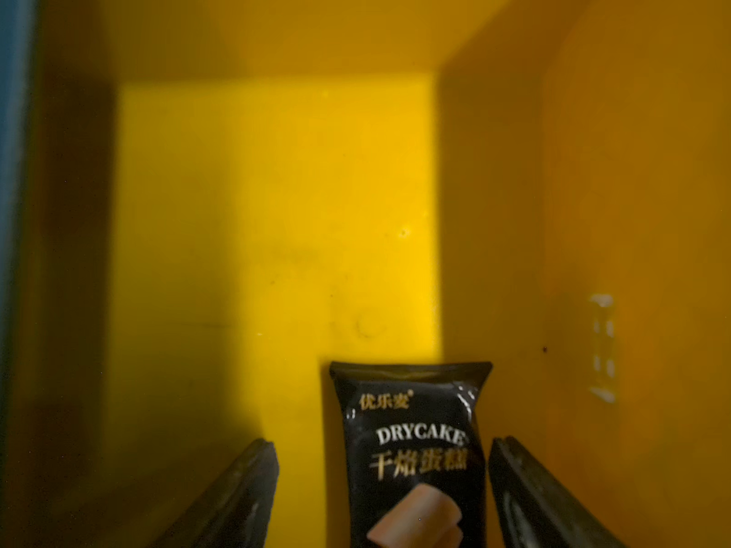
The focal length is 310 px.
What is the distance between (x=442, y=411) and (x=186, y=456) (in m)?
0.09

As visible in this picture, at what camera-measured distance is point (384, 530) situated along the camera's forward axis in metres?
0.08

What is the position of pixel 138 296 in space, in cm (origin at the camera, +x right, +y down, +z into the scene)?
(-8.1, 0.7, 11.5)

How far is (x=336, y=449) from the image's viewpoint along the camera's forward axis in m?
0.11

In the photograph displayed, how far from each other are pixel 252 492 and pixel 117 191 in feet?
0.35

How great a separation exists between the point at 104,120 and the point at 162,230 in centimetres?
4.3

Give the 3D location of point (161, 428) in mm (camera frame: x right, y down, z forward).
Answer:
(-70, 50, 110)

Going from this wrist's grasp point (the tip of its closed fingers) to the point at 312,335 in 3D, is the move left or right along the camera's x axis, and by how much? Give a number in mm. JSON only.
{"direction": "left", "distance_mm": 24}

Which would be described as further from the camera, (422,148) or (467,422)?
(422,148)

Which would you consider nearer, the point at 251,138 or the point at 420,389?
the point at 420,389

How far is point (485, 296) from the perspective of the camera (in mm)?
108

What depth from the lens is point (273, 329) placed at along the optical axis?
0.11 meters

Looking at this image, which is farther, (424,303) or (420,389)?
(424,303)

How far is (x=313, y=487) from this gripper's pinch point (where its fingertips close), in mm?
32

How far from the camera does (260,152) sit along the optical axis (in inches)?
4.51

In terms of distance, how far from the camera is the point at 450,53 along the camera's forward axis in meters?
0.11

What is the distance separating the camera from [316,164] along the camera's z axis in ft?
0.37

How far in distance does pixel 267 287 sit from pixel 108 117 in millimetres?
82

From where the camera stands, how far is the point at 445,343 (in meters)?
0.11

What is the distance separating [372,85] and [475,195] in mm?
54

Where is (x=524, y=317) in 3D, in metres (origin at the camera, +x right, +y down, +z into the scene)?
(0.057, 0.015, 0.107)

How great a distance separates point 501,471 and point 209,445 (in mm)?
95

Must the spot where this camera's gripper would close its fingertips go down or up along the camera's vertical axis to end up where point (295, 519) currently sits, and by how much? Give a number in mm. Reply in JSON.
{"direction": "down", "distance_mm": 28}

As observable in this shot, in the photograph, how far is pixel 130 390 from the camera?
111 millimetres

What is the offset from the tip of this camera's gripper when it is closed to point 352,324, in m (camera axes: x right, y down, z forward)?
(-0.010, -0.035, 0.015)
